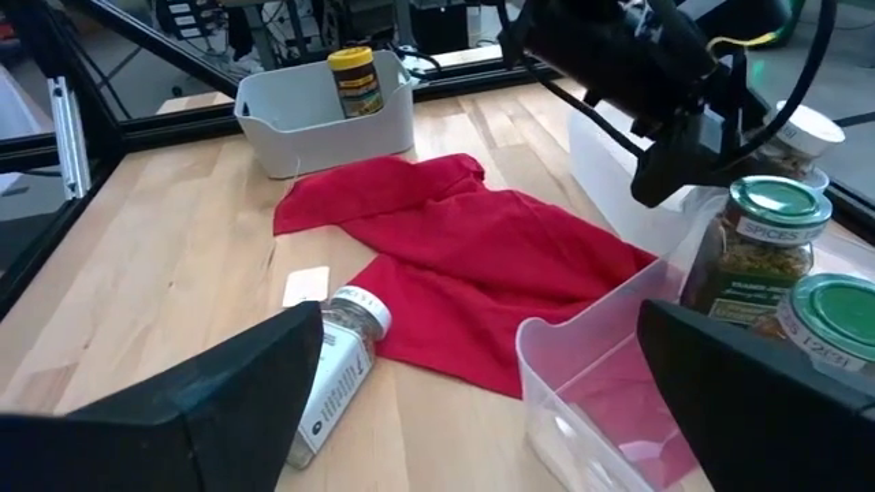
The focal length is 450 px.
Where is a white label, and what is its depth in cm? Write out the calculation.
Position in the image: (345, 362)
Endpoints: (323, 442), (351, 331)
Span in pixels = √((351 − 323)² + (442 − 331)²) = 114 px
True span ≈ 6.6 cm
Depth = focal length × true span / span in pixels = 450 × 6.6 / 114 = 26.1 cm
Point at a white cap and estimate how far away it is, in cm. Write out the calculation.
Position in the image: (350, 293)
Endpoints: (342, 287), (389, 329)
Span in pixels = √((389 − 342)² + (329 − 287)²) = 63 px
True span ≈ 4.3 cm
Depth = focal length × true span / span in pixels = 450 × 4.3 / 63 = 30.7 cm
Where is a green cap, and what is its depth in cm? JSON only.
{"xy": [830, 295], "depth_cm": 17.6}
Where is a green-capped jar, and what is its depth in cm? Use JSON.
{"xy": [755, 257], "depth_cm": 22.7}
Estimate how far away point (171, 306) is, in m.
0.369
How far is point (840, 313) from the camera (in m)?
0.169
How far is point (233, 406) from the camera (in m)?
0.072
